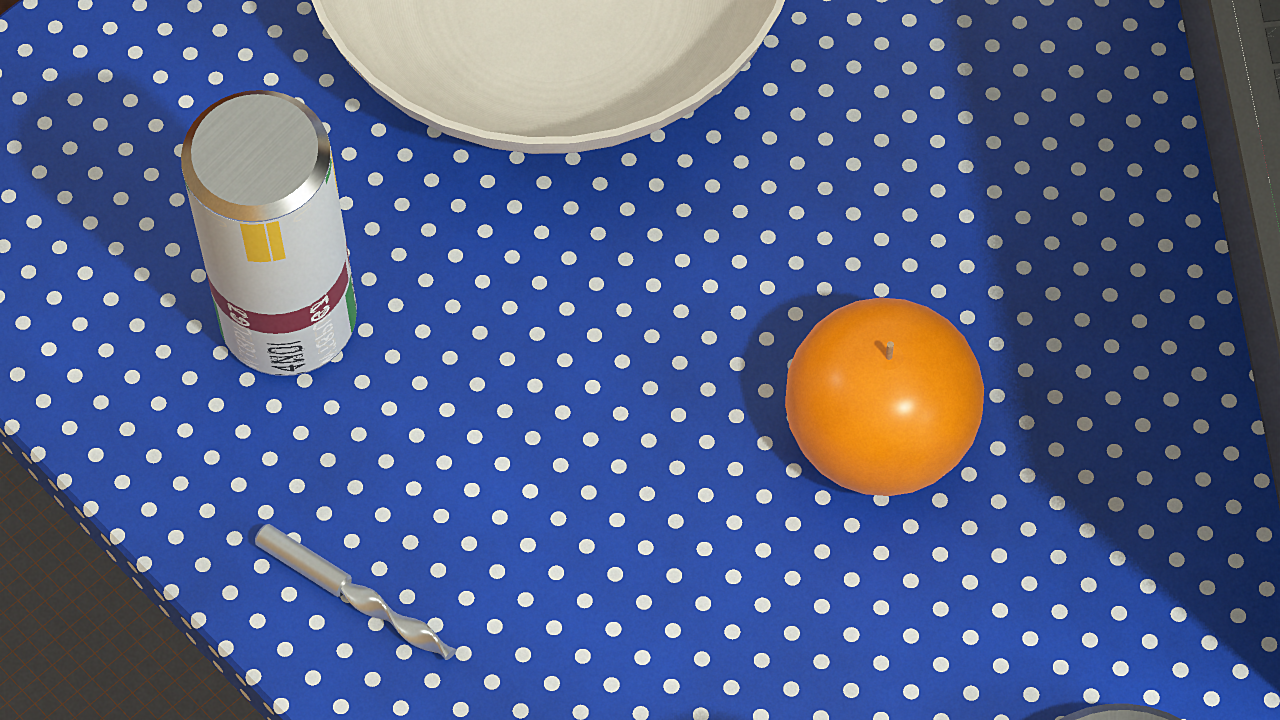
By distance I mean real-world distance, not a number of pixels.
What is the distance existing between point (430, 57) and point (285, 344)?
148 mm

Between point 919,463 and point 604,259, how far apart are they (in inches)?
6.49

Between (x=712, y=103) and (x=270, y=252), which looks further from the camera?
(x=712, y=103)

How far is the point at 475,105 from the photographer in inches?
59.67

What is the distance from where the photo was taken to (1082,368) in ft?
4.843

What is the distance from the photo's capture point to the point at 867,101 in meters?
1.528

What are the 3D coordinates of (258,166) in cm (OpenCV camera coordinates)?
(-13.5, -6.8, 136.5)

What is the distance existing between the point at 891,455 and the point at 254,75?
0.314 m

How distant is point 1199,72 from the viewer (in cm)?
147.7

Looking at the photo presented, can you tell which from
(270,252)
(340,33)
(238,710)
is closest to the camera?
(270,252)

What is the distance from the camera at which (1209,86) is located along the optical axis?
1.404m

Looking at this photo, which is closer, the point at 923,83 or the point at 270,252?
the point at 270,252

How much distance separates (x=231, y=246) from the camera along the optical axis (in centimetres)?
138.1

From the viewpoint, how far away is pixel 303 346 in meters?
1.453

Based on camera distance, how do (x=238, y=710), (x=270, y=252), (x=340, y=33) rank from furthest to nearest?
(x=238, y=710)
(x=340, y=33)
(x=270, y=252)

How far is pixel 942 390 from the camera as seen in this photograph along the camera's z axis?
4.606 ft

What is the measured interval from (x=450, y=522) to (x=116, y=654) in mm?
853

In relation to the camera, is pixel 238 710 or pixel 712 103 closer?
pixel 712 103

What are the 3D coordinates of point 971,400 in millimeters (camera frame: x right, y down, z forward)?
(121, 15, 1415)

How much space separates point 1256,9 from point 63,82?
473 millimetres

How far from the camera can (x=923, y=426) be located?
1402 millimetres

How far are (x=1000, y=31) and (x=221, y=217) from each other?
0.351 metres

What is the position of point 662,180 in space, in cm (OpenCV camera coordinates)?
(0.9, -7.0, 151.3)
